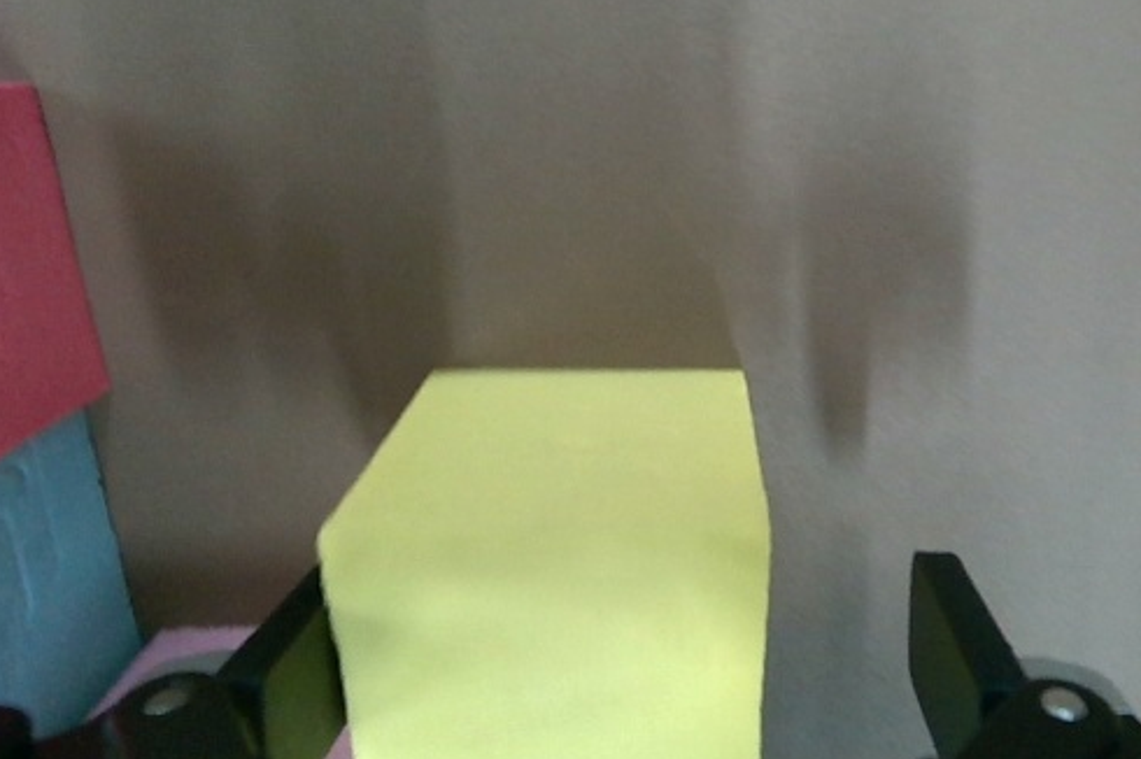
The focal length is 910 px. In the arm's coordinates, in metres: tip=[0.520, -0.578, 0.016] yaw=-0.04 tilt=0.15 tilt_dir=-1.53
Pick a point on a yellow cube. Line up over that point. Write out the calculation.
Yellow cube: at (550, 590)
Where the gripper would land: (644, 602)
Offset right in the picture ~ -0.010 m
Offset up in the picture ~ 0.028 m
Picture right, in the arm's axes = (cos(yaw), sin(yaw)) = (cos(-0.04), sin(-0.04)) = (0.999, -0.040)
Picture up, in the arm's axes = (-sin(yaw), cos(yaw)) = (0.040, 0.999)
Move = offset right * picture right + offset up * picture up = -0.010 * (0.999, -0.040) + 0.028 * (0.040, 0.999) = (-0.009, 0.028) m
New position = tip + move = (0.520, -0.578) + (-0.009, 0.028) = (0.511, -0.550) m
Distance to move = sqrt((-0.009)**2 + 0.028**2) = 0.029 m
Lined up before the move (within 0.02 m)? 0.029 >= 0.02, so no
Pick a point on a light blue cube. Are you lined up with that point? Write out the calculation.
Light blue cube: at (31, 564)
Where the gripper would land: (644, 602)
Offset right in the picture ~ -0.111 m
Offset up in the picture ~ 0.009 m
Picture right, in the arm's axes = (cos(yaw), sin(yaw)) = (cos(-0.04), sin(-0.04)) = (0.999, -0.040)
Picture up, in the arm's axes = (-sin(yaw), cos(yaw)) = (0.040, 0.999)
Move = offset right * picture right + offset up * picture up = -0.111 * (0.999, -0.040) + 0.009 * (0.040, 0.999) = (-0.111, 0.013) m
New position = tip + move = (0.520, -0.578) + (-0.111, 0.013) = (0.409, -0.565) m
Distance to move = sqrt((-0.111)**2 + 0.013**2) = 0.112 m
Lined up (within 0.02 m)? 0.112 >= 0.02, so no
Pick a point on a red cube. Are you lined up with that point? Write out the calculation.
Red cube: at (17, 299)
Where the gripper would land: (644, 602)
Offset right in the picture ~ -0.108 m
Offset up in the picture ~ 0.058 m
Picture right, in the arm's axes = (cos(yaw), sin(yaw)) = (cos(-0.04), sin(-0.04)) = (0.999, -0.040)
Picture up, in the arm's axes = (-sin(yaw), cos(yaw)) = (0.040, 0.999)
Move = offset right * picture right + offset up * picture up = -0.108 * (0.999, -0.040) + 0.058 * (0.040, 0.999) = (-0.106, 0.062) m
New position = tip + move = (0.520, -0.578) + (-0.106, 0.062) = (0.414, -0.516) m
Distance to move = sqrt((-0.106)**2 + 0.062**2) = 0.123 m
Lined up (within 0.02 m)? 0.123 >= 0.02, so no
